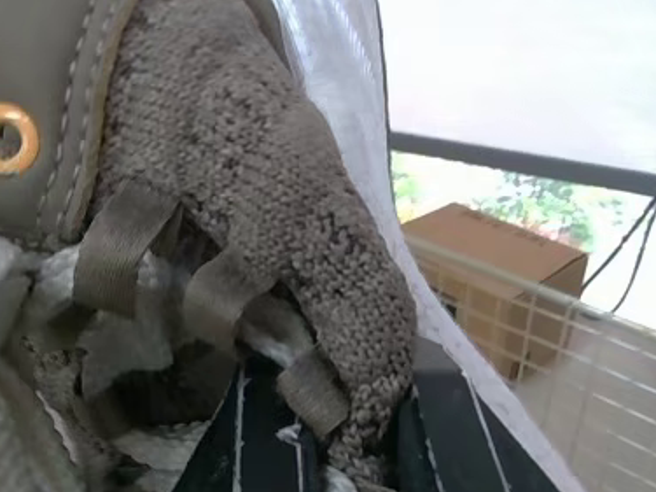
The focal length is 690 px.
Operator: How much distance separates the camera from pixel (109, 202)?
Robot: 7.7 cm
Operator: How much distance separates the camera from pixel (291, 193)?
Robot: 7.4 cm
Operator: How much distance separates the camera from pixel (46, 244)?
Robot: 7.8 cm
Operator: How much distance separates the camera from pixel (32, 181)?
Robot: 7.7 cm
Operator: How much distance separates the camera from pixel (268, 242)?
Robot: 7.3 cm
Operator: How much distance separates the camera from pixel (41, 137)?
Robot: 7.7 cm
